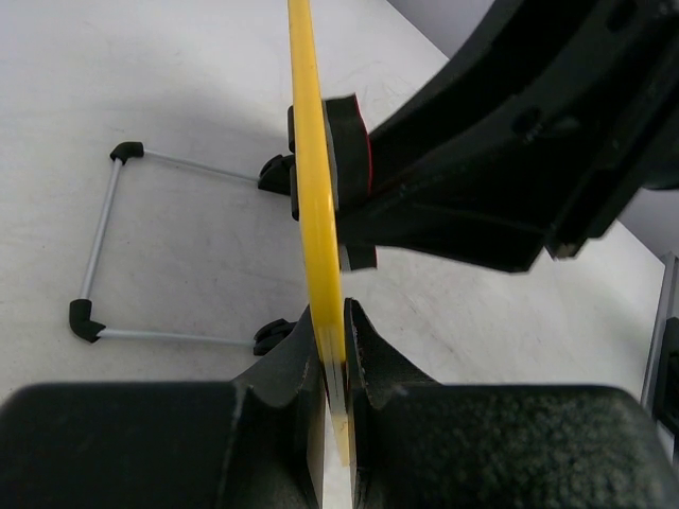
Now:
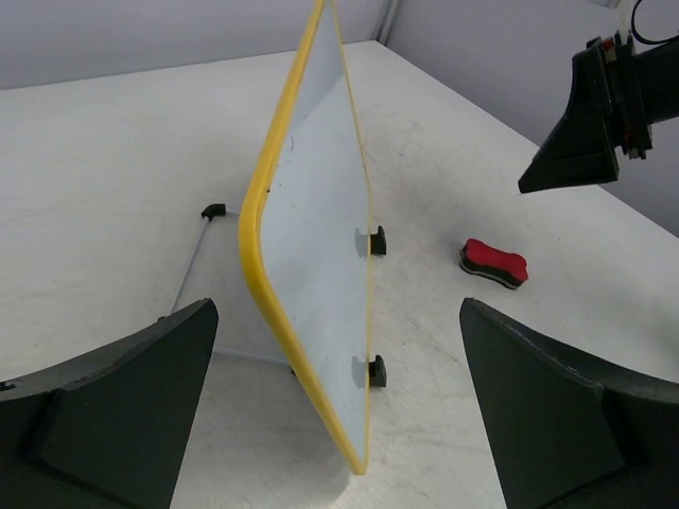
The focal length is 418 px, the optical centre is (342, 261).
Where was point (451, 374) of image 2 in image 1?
[447, 366]
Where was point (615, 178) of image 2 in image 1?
moved
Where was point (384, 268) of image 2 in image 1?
hidden
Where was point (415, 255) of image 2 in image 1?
hidden
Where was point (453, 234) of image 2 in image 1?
hidden
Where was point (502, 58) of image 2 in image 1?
hidden
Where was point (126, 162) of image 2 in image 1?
[91, 76]
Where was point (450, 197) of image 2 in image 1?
hidden
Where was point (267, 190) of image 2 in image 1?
moved
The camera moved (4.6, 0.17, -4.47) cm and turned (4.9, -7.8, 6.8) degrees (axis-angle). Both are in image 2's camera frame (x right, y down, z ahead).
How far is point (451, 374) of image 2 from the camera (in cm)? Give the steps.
Same point in image 1: (447, 366)
Lens distortion: small
With the camera's turn undone = (447, 366) rotated by (-4.9, 7.8, -6.8) degrees = (529, 393)
Parallax in x = 529 - 451 = 78 px
Pixels from centre = 529 - 342 = 187 px
Depth = (focal length × move right - pixels from centre × move ahead) / parallax = (418 × 4.6 - 187 × (-4.47)) / 78 = (1922.8 - (-835.89)) / 78 = 2758.69 / 78 = 35.4 cm
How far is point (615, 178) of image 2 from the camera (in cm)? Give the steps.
Same point in image 1: it moved, so can't triangulate
Estimated depth ≈ 34.1 cm
